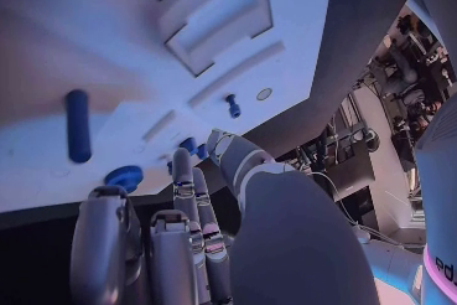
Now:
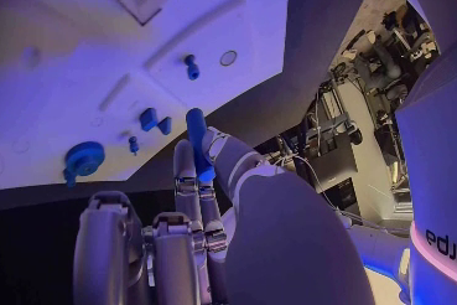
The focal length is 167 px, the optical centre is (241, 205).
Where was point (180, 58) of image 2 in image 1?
[222, 97]
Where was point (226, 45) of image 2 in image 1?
[263, 84]
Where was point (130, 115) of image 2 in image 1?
[171, 144]
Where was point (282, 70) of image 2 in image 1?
[309, 96]
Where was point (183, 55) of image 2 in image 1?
[225, 94]
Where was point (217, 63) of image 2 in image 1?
[254, 99]
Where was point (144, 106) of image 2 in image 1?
[185, 136]
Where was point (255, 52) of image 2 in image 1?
[287, 86]
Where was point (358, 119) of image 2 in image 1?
[375, 125]
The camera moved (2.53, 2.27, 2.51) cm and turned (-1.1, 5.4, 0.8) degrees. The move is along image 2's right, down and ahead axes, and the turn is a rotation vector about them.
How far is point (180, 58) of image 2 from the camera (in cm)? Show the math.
In image 1: (222, 97)
Lens distortion: too large to triangulate
Depth by eye ≈ 14.1 cm
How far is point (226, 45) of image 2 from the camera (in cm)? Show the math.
In image 1: (263, 84)
Lens distortion: too large to triangulate
Depth by eye ≈ 15.3 cm
